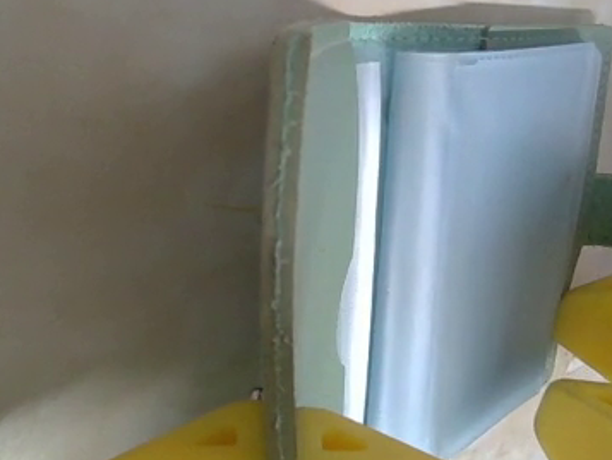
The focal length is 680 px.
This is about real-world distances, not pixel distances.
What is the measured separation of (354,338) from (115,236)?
0.058 meters

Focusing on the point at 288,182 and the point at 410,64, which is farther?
the point at 410,64

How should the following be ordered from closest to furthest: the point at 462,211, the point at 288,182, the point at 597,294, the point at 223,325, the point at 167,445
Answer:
the point at 167,445 < the point at 288,182 < the point at 223,325 < the point at 462,211 < the point at 597,294

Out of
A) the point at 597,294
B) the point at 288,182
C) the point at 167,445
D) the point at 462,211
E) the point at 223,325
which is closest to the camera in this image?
the point at 167,445

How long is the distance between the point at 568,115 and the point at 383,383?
0.079m

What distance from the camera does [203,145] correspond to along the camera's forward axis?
0.108 metres

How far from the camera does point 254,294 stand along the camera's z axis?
0.125 m

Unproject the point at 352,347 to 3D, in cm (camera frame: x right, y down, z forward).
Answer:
(0.9, 2.4, 14.1)

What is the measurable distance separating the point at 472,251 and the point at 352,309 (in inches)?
1.26

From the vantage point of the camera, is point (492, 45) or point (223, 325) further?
point (492, 45)

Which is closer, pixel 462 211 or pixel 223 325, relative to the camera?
pixel 223 325

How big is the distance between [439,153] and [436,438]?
0.229 ft

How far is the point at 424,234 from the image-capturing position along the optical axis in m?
0.138

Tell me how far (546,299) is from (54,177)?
0.137 m

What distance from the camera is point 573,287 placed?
8.39 inches

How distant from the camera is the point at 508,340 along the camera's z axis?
0.175 metres

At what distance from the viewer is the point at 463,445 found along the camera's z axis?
0.173 meters

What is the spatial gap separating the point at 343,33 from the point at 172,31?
31 millimetres

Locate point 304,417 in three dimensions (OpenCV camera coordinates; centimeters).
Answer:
(0.0, 2.4, 8.8)

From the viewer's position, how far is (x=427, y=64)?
12.8 cm

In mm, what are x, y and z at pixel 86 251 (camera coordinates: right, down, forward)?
(-33, 3, 100)

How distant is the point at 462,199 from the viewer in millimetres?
142

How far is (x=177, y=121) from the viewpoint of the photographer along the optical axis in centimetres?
10.4
